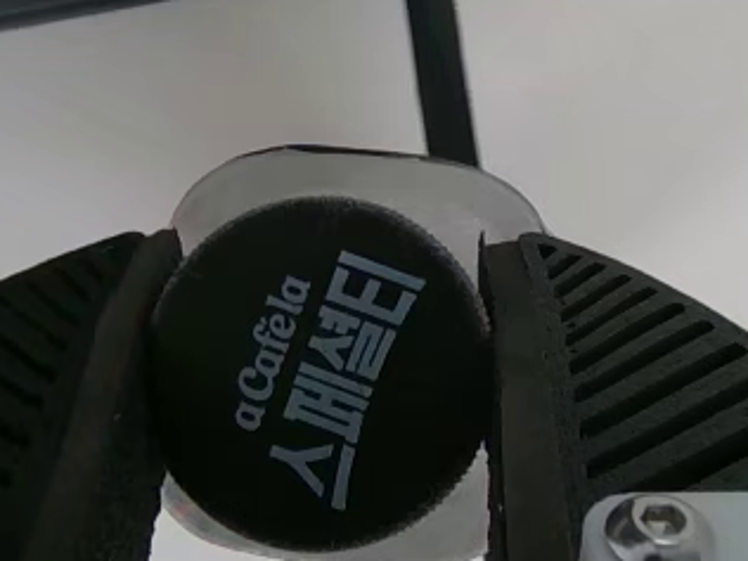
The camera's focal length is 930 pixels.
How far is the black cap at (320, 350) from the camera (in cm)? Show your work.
Actual size ≈ 3.6 cm
Endpoints: (320, 200), (320, 550)
Size in pixels = 550 − 200 = 350 px
Distance = focal length × actual size ÷ size in pixels = 930 × 3.6 ÷ 350 = 9.6 cm
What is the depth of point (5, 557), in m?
0.07
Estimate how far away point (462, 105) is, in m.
0.34
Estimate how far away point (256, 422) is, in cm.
9.6
